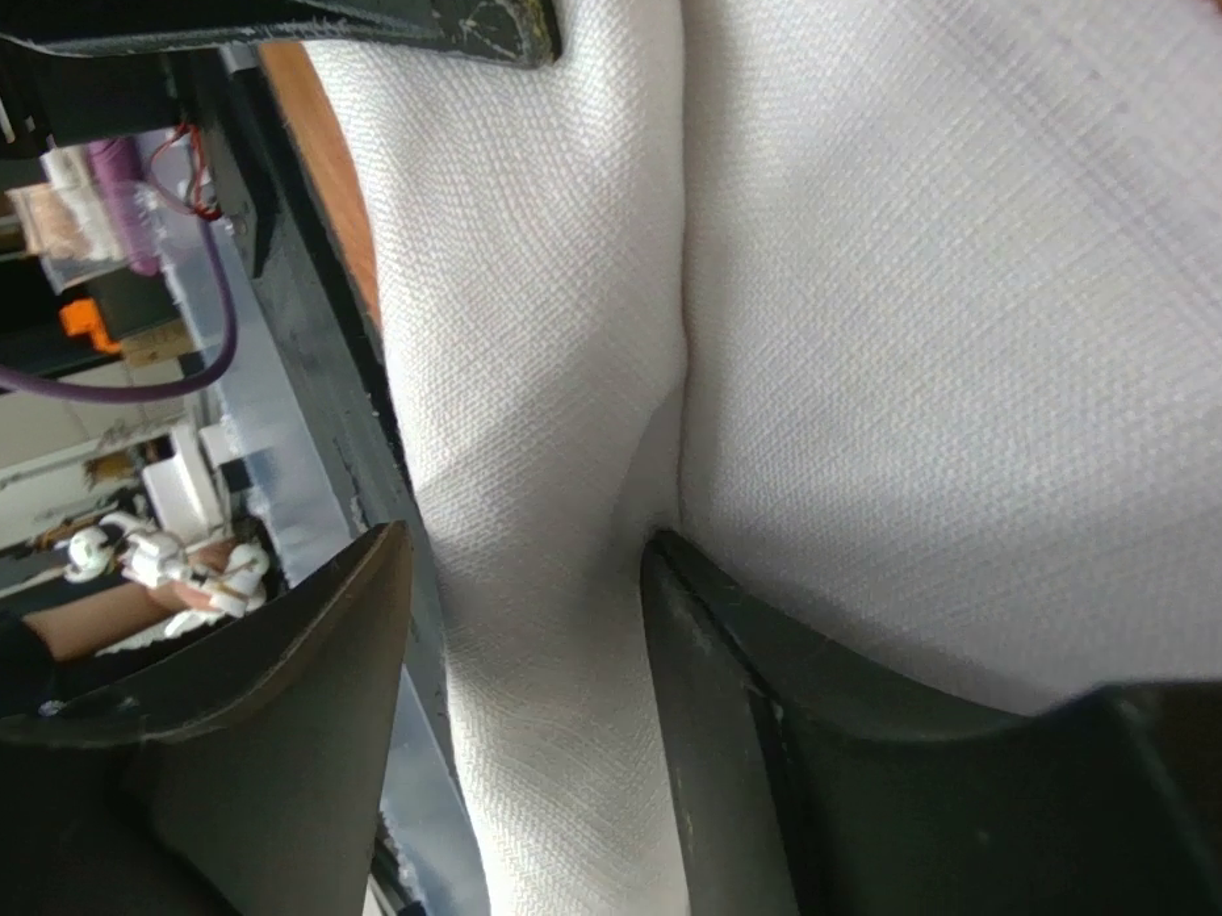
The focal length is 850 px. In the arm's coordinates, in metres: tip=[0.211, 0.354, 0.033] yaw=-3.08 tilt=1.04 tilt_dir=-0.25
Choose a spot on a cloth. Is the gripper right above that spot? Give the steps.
Cloth: at (962, 195)
Where the gripper would land: (627, 497)
Offset right in the image ≈ 0.051 m
Offset up in the image ≈ 0.072 m
Image right, in the arm's axes = (cos(yaw), sin(yaw)) = (cos(-3.08), sin(-3.08)) = (-0.998, -0.062)
Image up, in the arm's axes = (-sin(yaw), cos(yaw)) = (0.062, -0.998)
Move = offset right × image right + offset up × image up = 0.051 × (-0.998, -0.062) + 0.072 × (0.062, -0.998) = (-0.046, -0.075) m
Goal = tip + move = (0.211, 0.354) + (-0.046, -0.075) = (0.165, 0.279) m
Length of the move = √((-0.046)² + (-0.075)²) = 0.088 m
Lined up (within 0.02 m)? 0.088 ≥ 0.02, so no
